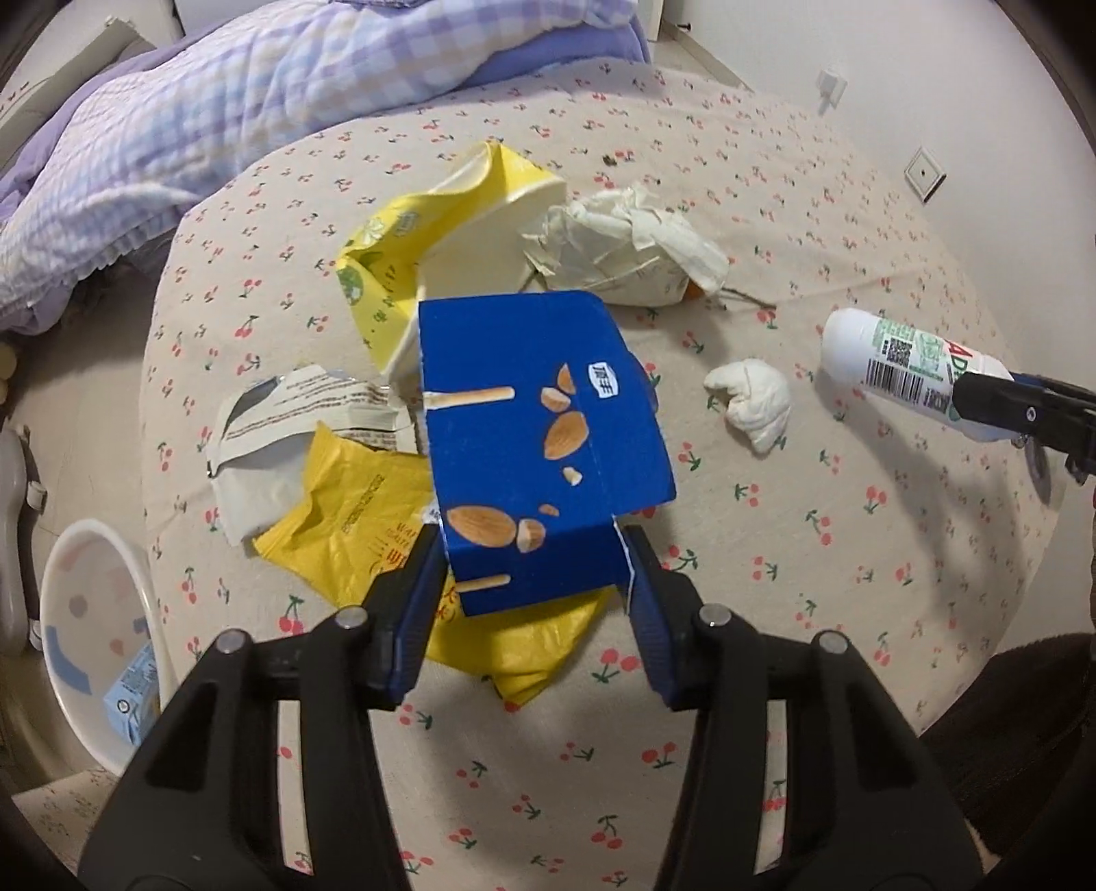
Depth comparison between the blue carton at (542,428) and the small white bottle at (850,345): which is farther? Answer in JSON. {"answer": "small white bottle"}
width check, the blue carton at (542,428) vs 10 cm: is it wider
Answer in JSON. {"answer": false}
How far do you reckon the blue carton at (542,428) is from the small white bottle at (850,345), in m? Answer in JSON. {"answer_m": 0.145}
